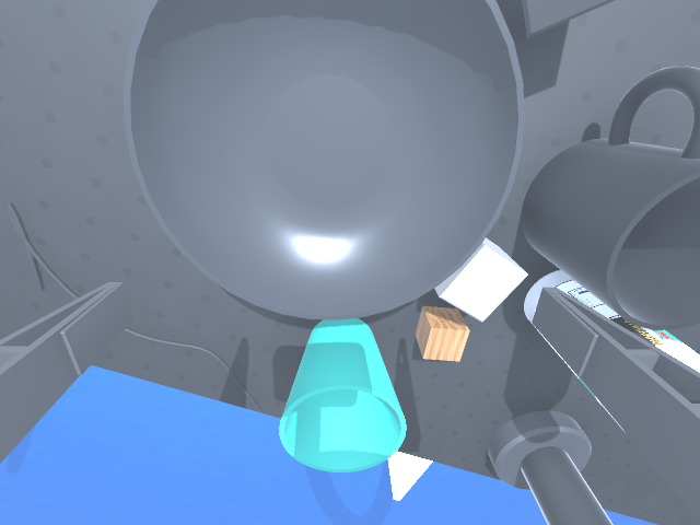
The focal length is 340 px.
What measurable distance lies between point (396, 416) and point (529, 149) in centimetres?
18.6

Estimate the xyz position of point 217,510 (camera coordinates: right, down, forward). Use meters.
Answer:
(-0.742, 1.383, 1.910)

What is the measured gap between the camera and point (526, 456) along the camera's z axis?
0.314 meters

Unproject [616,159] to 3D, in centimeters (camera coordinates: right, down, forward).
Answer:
(13.9, -5.4, 17.8)

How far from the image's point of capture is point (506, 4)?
157 millimetres

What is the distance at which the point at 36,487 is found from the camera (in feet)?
5.823

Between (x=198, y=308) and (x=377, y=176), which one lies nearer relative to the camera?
(x=377, y=176)

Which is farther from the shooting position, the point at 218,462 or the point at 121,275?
the point at 218,462

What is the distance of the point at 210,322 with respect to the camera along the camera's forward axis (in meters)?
0.264

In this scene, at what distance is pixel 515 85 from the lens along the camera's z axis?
0.155m

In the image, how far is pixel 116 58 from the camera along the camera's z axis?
187 mm

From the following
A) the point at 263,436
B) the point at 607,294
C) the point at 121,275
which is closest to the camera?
the point at 607,294

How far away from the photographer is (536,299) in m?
0.251

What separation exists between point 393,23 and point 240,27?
0.249 ft

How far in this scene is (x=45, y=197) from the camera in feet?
0.718

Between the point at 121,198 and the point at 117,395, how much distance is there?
5.546ft

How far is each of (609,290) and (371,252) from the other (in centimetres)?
12.8
